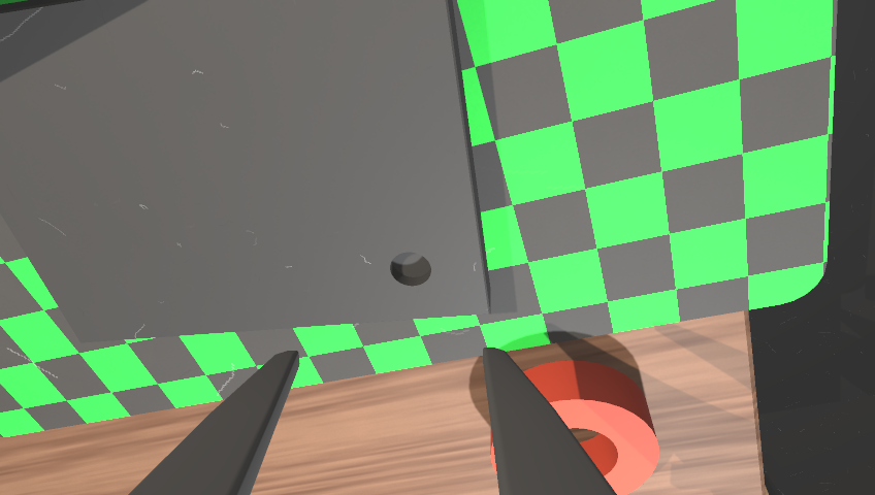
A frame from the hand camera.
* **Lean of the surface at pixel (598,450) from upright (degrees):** 0°
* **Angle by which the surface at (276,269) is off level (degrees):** 0°
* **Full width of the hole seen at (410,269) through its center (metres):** 0.013m
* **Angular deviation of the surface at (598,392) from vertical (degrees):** 0°
